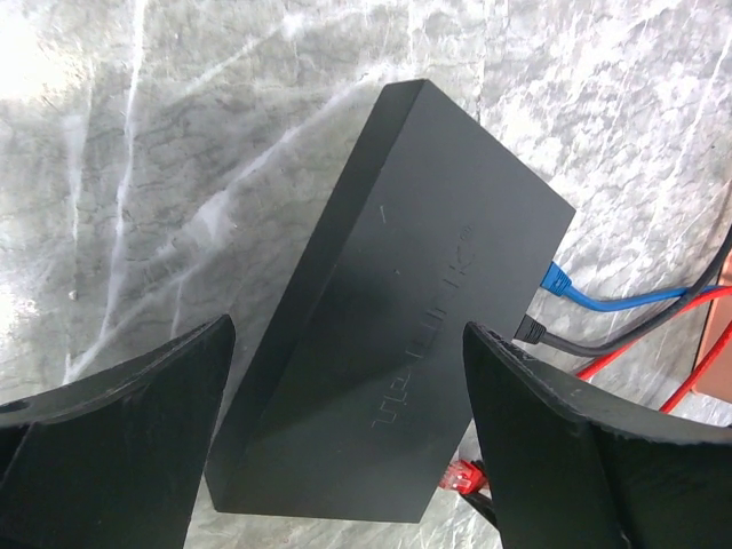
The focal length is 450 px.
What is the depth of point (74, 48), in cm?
11.7
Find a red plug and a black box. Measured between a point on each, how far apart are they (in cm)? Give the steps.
Red plug: at (463, 477), depth ≈ 21.7 cm
Black box: at (438, 233), depth ≈ 16.2 cm
Offset across the image ≈ 11.5 cm
Depth offset = 21.7 − 16.2 = 5.5 cm
Straight-line distance = √(offset across the image² + depth offset²) = √(11.5² + 5.5²) = 12.7 cm
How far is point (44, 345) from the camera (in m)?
0.132
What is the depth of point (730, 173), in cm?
30.8
